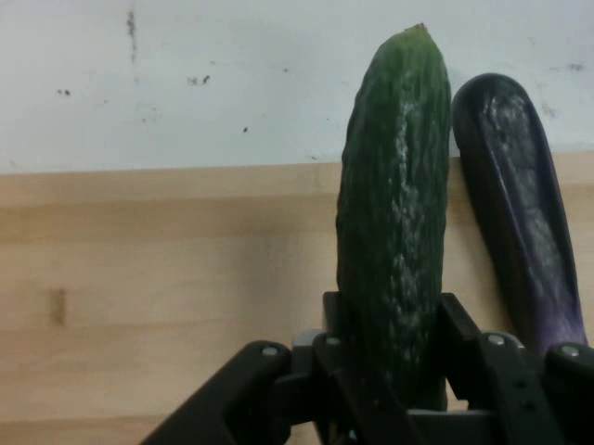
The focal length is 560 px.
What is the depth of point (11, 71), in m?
0.36
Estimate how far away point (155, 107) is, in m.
0.36
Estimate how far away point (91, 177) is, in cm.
33.2
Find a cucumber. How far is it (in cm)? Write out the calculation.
Position in the image: (394, 186)
Edges: (337, 205), (444, 212)
Apparent size = sqrt((444 - 337)**2 + (212 - 205)**2) = 107 px
Real size ~ 3.2 cm
Depth = focal length * real size / apparent size = 560 * 3.2 / 107 = 16.7 cm
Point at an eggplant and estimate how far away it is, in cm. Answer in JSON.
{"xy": [520, 205], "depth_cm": 31.0}
